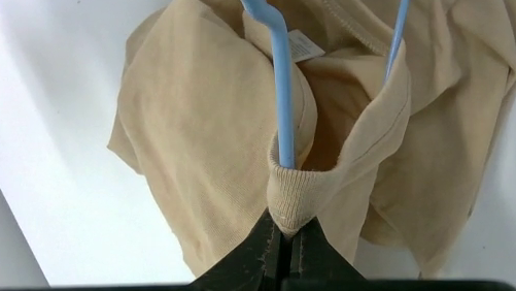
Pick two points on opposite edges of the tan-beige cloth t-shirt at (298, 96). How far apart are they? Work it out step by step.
Real size ≈ 23.9 cm
Endpoints: (120, 96), (511, 98)
Apparent size = √((511 - 120)² + (98 - 96)²) = 391 px
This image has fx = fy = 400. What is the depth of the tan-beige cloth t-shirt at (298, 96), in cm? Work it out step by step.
Distance = focal length · real size / apparent size = 400 · 23.9 / 391 = 24.5 cm
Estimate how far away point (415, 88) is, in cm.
22.9
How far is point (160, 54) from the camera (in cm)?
23.6
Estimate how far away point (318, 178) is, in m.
0.116
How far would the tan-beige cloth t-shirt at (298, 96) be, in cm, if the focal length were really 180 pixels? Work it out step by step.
Distance = focal length · real size / apparent size = 180 · 23.9 / 391 = 11.0 cm
